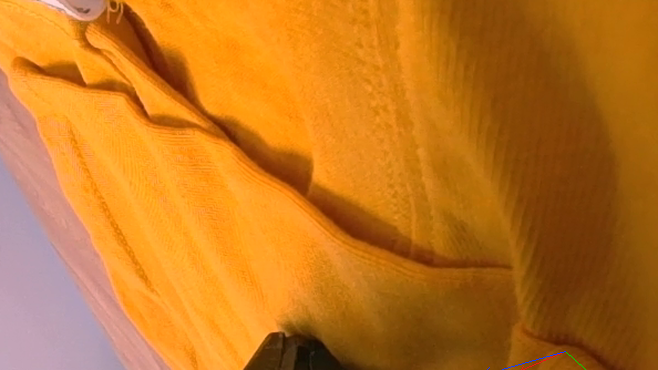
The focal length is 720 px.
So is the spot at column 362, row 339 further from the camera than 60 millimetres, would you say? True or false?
True

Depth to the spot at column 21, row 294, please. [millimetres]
792

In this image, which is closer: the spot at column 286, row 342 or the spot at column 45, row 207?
spot at column 286, row 342

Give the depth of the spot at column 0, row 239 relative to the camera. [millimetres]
760

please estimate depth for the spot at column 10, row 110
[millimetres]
415

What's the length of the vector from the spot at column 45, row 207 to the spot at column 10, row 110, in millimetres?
157

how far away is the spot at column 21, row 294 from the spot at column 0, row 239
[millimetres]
72

